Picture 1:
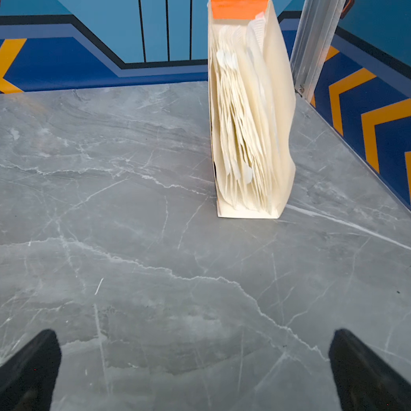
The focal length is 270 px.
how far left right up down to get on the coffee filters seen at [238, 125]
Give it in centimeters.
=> right: 3 centimeters and up: 4 centimeters
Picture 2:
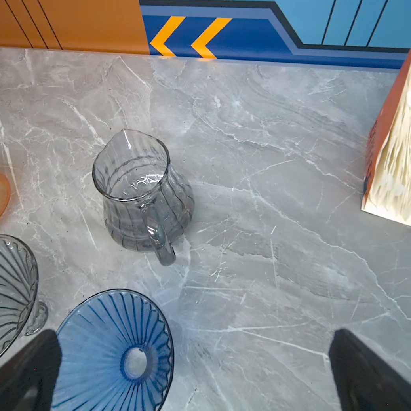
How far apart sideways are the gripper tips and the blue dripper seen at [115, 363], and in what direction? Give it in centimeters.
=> left: 8 centimeters
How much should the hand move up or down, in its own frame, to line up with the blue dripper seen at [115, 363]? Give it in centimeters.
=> down: 16 centimeters
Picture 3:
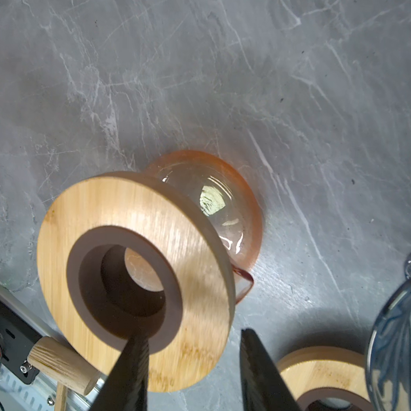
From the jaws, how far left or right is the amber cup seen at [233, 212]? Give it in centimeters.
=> right: 3 centimeters
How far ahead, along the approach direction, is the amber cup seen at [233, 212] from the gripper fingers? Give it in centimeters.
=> roughly 11 centimeters
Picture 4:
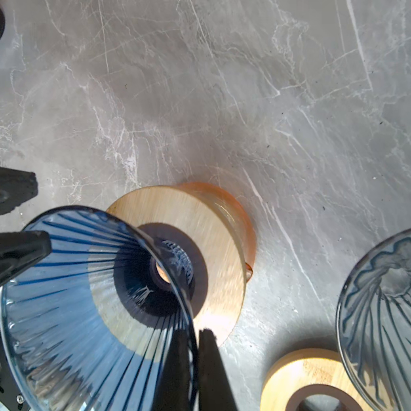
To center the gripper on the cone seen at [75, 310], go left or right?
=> left
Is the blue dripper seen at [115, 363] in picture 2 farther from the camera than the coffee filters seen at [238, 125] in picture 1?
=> yes
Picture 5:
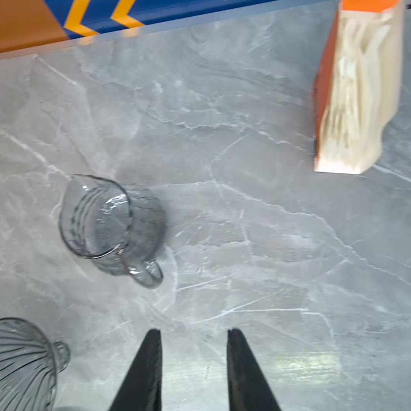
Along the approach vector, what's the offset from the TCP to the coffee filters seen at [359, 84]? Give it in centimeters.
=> roughly 22 centimeters
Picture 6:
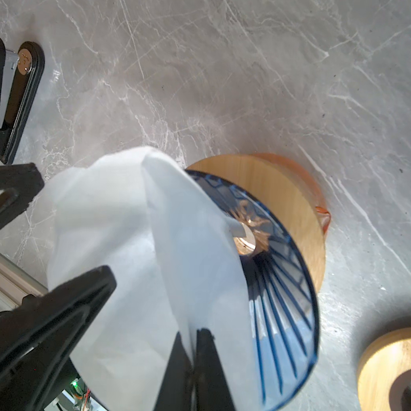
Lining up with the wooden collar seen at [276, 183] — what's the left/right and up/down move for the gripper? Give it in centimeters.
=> right: 4 centimeters and up: 3 centimeters
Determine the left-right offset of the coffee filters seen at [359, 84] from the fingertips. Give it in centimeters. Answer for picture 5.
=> right: 16 centimeters
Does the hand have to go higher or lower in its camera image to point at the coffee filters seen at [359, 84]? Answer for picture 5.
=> up
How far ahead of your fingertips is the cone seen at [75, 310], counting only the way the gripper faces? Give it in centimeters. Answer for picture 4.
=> roughly 4 centimeters
